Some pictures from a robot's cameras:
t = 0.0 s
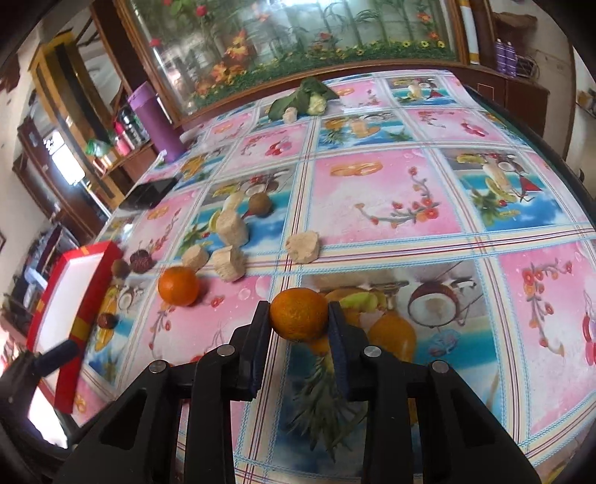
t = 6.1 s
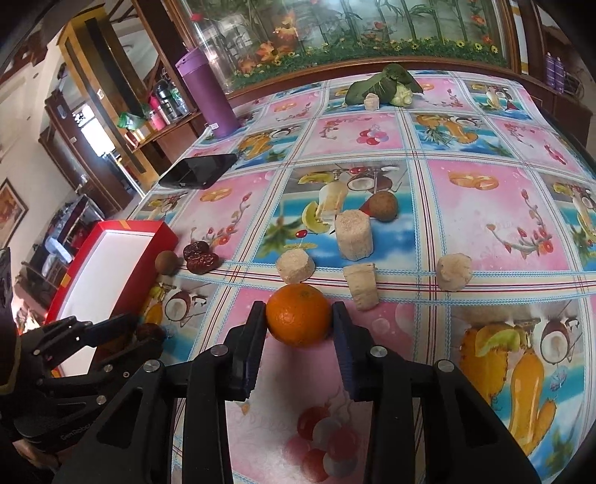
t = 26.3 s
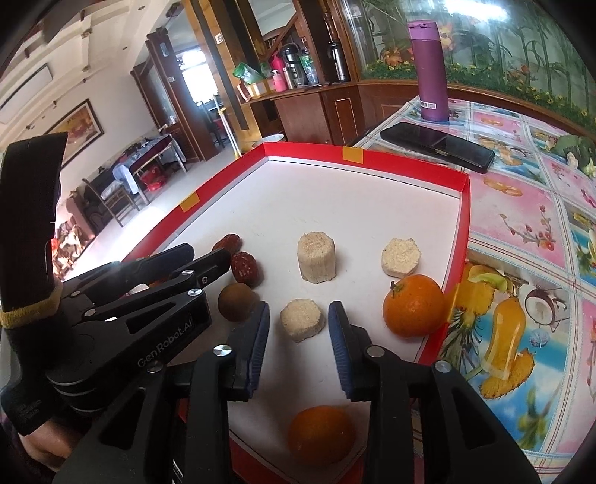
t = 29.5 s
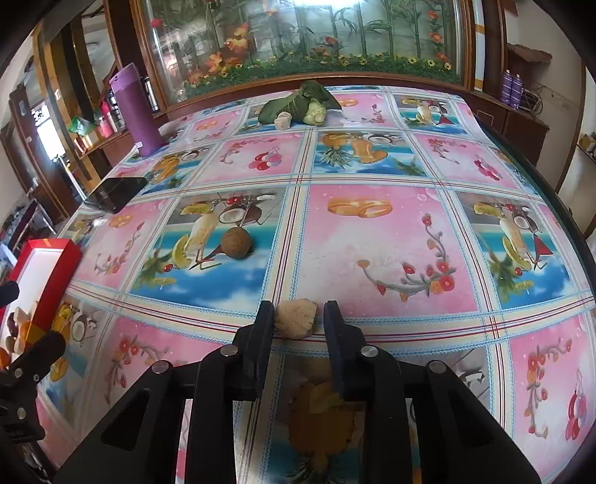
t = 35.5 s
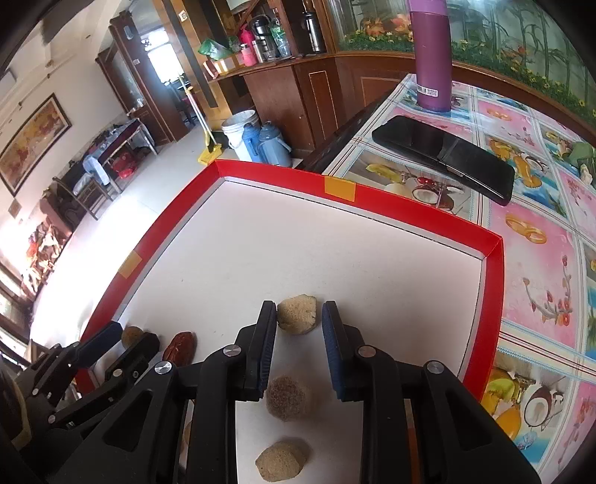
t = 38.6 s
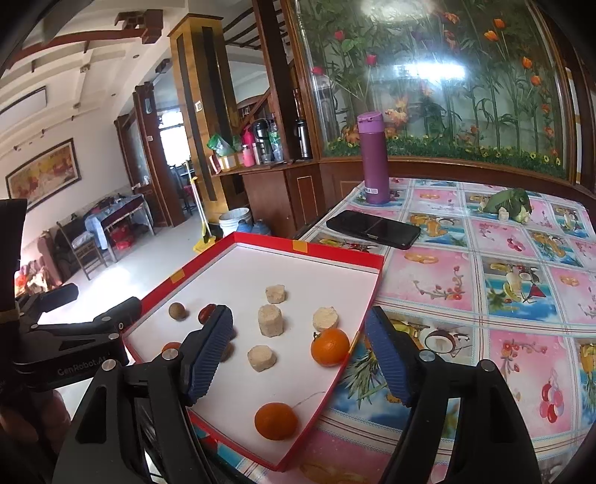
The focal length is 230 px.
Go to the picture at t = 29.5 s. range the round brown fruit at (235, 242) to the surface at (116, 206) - 24.8cm
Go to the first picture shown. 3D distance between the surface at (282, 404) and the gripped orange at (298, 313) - 5.6cm
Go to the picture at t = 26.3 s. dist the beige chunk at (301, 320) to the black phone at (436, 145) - 28.2cm
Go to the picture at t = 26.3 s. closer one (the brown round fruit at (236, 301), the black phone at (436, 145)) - The brown round fruit
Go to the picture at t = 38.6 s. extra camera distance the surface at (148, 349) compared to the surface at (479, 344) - 5.4cm
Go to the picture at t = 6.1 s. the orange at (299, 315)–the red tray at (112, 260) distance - 31.9cm
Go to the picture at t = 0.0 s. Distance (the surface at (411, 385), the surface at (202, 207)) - 27.4cm
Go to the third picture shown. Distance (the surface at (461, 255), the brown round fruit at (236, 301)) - 14.1cm
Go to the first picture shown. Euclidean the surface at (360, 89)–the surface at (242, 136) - 26.2cm
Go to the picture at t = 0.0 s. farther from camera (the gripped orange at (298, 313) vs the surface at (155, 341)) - The surface at (155, 341)
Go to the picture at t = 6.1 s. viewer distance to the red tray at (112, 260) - 26.2cm
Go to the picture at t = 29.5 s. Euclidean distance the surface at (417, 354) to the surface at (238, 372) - 9.4cm
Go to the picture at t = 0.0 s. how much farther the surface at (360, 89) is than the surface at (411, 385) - 31.1cm
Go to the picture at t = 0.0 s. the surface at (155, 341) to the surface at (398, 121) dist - 39.1cm
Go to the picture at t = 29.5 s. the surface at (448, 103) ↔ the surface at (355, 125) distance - 23.8cm
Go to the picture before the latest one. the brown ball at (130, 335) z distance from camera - 12.7cm
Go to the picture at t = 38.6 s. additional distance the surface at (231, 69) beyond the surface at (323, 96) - 210.8cm
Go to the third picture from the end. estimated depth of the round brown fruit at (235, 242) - 15.3cm
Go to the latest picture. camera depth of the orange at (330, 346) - 17.5cm
